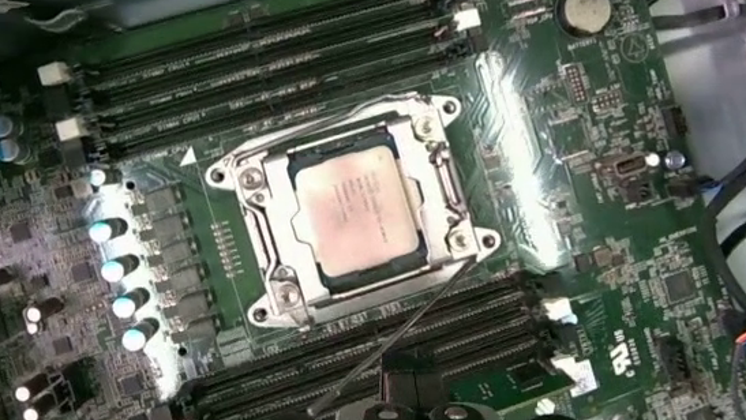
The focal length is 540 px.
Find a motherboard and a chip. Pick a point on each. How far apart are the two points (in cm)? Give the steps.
Motherboard: pixel (205, 205), depth ≈ 20.6 cm
Chip: pixel (356, 224), depth ≈ 20.5 cm
Gap in the image plane ≈ 5.8 cm
Depth gap = 20.6 - 20.5 = 0.1 cm
Total distance = √(gap in the image plane² + depth gap²) = √(5.8² + 0.1²) = 5.8 cm
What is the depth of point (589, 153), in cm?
22.4
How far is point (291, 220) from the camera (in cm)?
20.4
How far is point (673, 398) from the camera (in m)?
0.23
